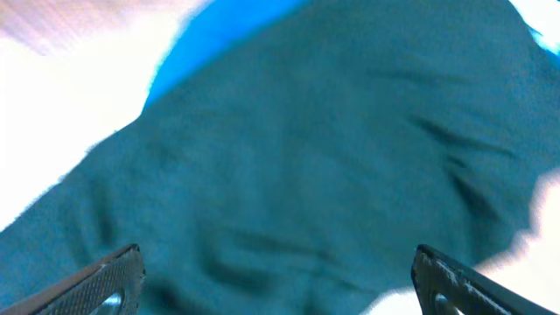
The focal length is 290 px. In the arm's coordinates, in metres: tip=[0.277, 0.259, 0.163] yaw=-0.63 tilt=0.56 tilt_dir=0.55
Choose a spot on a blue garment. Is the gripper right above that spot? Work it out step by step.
Blue garment: pixel (230, 18)
Spot straight below the gripper: (239, 209)
Offset right in the picture ≈ -0.010 m
Offset up in the picture ≈ 0.165 m
Picture right, in the arm's axes = (cos(yaw), sin(yaw)) = (cos(-0.63), sin(-0.63)) = (0.808, -0.589)
Picture up, in the arm's axes = (-sin(yaw), cos(yaw)) = (0.589, 0.808)
Move = offset right × picture right + offset up × picture up = -0.010 × (0.808, -0.589) + 0.165 × (0.589, 0.808) = (0.089, 0.139) m
Goal = tip + move = (0.277, 0.259) + (0.089, 0.139) = (0.366, 0.398) m
Length of the move = √(0.089² + 0.139²) = 0.165 m
Lined up (within 0.02 m)? 0.165 ≥ 0.02, so no
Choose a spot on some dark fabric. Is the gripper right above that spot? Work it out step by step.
Dark fabric: pixel (353, 143)
Spot straight below the gripper: (239, 209)
Offset right in the picture ≈ 0.098 m
Offset up in the picture ≈ 0.055 m
Picture right, in the arm's axes = (cos(yaw), sin(yaw)) = (cos(-0.63), sin(-0.63)) = (0.808, -0.589)
Picture up, in the arm's axes = (-sin(yaw), cos(yaw)) = (0.589, 0.808)
Move = offset right × picture right + offset up × picture up = 0.098 × (0.808, -0.589) + 0.055 × (0.589, 0.808) = (0.112, -0.013) m
Goal = tip + move = (0.277, 0.259) + (0.112, -0.013) = (0.389, 0.246) m
Length of the move = √(0.112² + (-0.013)²) = 0.113 m
Lined up (within 0.02 m)? 0.113 ≥ 0.02, so no
